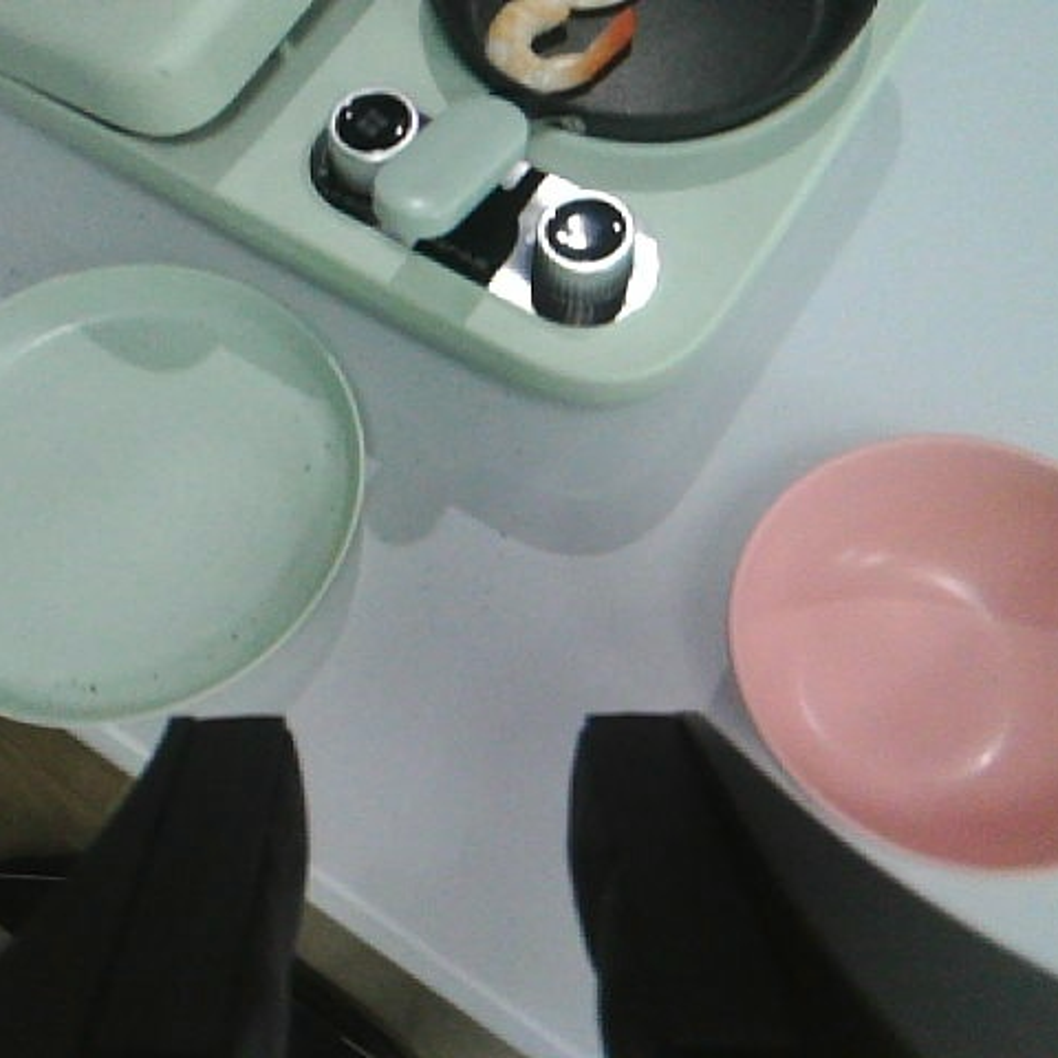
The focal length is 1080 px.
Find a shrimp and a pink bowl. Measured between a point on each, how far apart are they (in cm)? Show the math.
Shrimp: at (503, 42), depth ~ 40.2 cm
Pink bowl: at (926, 629), depth ~ 36.8 cm
Offset in the image plane ~ 25.4 cm
Depth offset = 40.2 - 36.8 = 3.4 cm
Total distance = sqrt(offset in the image plane**2 + depth offset**2) = sqrt(25.4**2 + 3.4**2) = 25.6 cm
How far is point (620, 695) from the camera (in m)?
0.380
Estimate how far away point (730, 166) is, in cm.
38.3
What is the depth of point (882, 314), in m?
0.425
